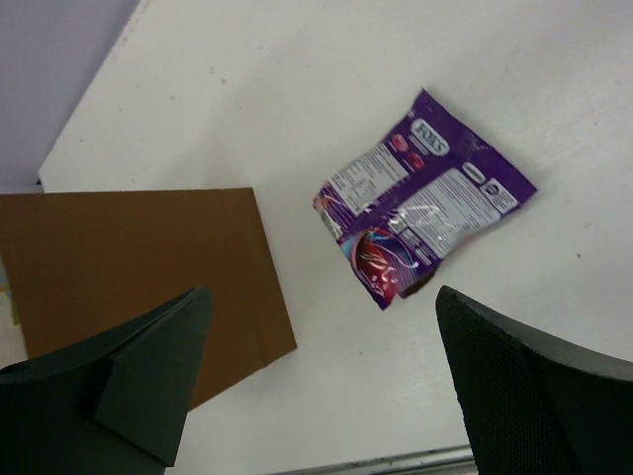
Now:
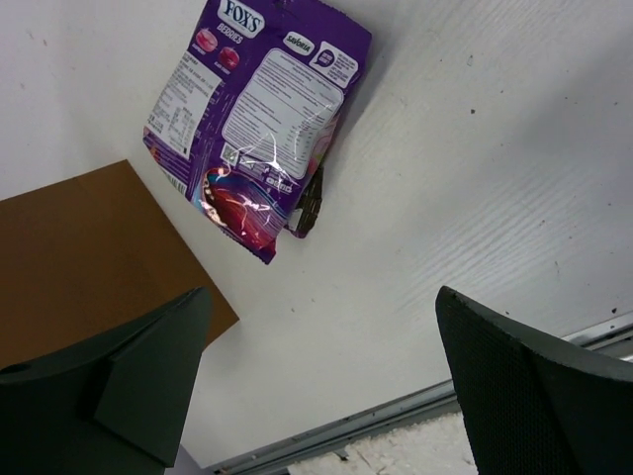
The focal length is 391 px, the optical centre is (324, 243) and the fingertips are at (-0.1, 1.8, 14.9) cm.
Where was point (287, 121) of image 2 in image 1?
[454, 218]
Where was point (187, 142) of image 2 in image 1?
[362, 204]
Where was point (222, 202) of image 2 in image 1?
[370, 254]
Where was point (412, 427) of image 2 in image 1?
out of view
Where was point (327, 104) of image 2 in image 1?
[487, 218]
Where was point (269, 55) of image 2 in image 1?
[449, 172]
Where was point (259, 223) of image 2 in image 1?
[394, 278]
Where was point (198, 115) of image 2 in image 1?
[381, 190]
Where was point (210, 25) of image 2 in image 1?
[403, 133]
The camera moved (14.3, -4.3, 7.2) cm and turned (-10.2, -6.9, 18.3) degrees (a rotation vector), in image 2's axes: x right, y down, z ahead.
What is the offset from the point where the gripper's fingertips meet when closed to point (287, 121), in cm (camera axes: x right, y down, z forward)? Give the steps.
Match in image 1: (454, 218)
Lens distortion: small
With the camera's turn undone = (454, 218) rotated by (10.2, 6.9, -18.3) degrees = (487, 93)
Parallax in x = 487 - 287 = 200 px
Pixels from centre = 487 - 324 = 163 px
Depth = (focal length * move right - pixels from centre * move ahead) / parallax = (391 * 14.3 - 163 * 7.2) / 200 = (5591.3 - 1173.6) / 200 = 4417.7 / 200 = 22.1 cm
Right of the camera = (x - centre x) * depth / focal length = (287 - 324) * 22.1 / 391 = -2.1 cm
Down from the camera = (y - centre y) * depth / focal length = (121 - 243) * 22.1 / 391 = -6.9 cm
Offset = (right, down, depth) - fingertips = (-2.1, -6.9, 22.1) - (-0.1, 1.8, 14.9) = (-2.0, -8.7, 7.2) cm
Is that point where the fingertips would close? no
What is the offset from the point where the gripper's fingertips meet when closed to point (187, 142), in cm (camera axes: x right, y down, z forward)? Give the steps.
Match in image 1: (362, 204)
Lens distortion: small
With the camera's turn undone = (362, 204) rotated by (10.2, 6.9, -18.3) degrees = (385, 113)
Parallax in x = 385 - 187 = 198 px
Pixels from centre = 385 - 324 = 61 px
Depth = (focal length * move right - pixels from centre * move ahead) / parallax = (391 * 14.3 - 61 * 7.2) / 198 = (5591.3 - 439.2) / 198 = 5152.1 / 198 = 26.0 cm
Right of the camera = (x - centre x) * depth / focal length = (187 - 324) * 26.0 / 391 = -9.1 cm
Down from the camera = (y - centre y) * depth / focal length = (142 - 243) * 26.0 / 391 = -6.7 cm
Offset = (right, down, depth) - fingertips = (-9.1, -6.7, 26.0) - (-0.1, 1.8, 14.9) = (-9.0, -8.5, 11.1) cm
Is that point where the fingertips would close? no
